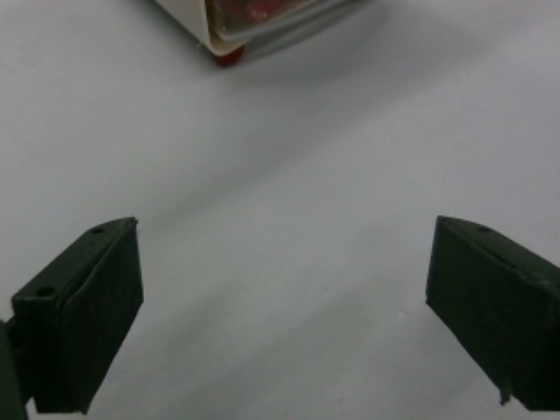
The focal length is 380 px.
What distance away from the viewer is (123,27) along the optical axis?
0.658 ft

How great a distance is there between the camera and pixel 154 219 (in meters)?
0.14

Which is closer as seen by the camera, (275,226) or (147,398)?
(147,398)

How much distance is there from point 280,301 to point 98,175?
0.288 ft

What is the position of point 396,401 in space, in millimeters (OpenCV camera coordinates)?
(32, 54, 108)

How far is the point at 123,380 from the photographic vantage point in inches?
4.27

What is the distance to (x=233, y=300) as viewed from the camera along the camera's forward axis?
0.401 ft

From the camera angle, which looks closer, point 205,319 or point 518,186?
point 205,319

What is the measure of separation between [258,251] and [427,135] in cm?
8.8

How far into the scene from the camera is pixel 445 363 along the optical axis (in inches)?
4.49

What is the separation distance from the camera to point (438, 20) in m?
0.21

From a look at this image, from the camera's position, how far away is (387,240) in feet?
0.44

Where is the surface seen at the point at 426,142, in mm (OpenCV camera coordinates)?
(60, -28, 160)

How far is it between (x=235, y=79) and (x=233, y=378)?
131mm

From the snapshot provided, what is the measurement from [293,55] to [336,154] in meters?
0.07

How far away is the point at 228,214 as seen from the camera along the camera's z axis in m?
0.14

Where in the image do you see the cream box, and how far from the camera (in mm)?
(235,27), 155 mm

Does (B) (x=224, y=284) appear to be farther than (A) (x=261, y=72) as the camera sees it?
No
